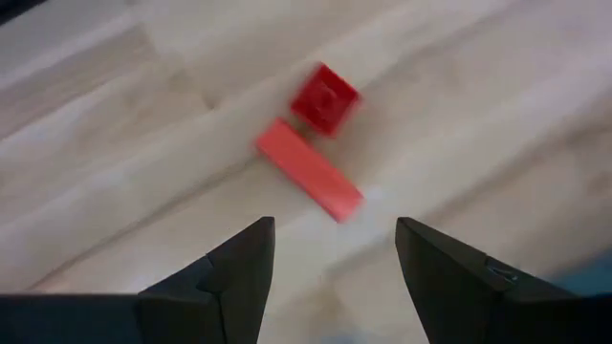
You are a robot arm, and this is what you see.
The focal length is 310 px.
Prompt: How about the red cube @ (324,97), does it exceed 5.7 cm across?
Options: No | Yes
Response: No

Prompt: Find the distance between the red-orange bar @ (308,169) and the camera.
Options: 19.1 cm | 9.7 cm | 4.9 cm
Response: 19.1 cm

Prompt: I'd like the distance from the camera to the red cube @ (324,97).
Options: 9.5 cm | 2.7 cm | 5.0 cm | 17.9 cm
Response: 17.9 cm

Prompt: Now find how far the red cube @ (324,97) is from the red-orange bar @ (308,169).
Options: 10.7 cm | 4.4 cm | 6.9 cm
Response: 4.4 cm

